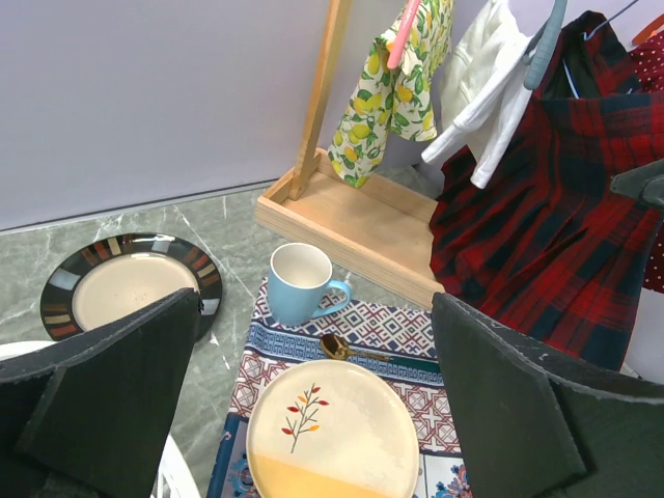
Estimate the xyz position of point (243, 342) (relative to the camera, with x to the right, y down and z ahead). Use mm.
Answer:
(-120, 126, 559)

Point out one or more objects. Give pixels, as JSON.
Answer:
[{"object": "rack", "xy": [358, 237]}]

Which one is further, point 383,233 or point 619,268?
point 383,233

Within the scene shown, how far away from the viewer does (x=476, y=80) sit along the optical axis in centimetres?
47.5

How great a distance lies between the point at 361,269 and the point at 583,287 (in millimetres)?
345

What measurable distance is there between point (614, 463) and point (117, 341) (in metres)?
0.10

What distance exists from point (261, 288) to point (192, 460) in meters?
0.26

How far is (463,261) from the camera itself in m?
0.66

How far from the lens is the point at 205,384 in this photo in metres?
0.51

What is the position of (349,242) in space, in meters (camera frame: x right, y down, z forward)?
(0.031, -0.016, 0.675)

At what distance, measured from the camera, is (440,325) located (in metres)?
0.14

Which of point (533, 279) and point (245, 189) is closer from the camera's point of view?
point (533, 279)

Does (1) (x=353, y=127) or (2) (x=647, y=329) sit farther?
(2) (x=647, y=329)

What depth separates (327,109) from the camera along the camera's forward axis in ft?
2.58

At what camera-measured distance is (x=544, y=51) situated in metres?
0.41

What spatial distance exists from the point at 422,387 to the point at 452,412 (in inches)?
18.75

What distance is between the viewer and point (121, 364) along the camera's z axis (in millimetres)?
95

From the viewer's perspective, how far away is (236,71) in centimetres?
63.8
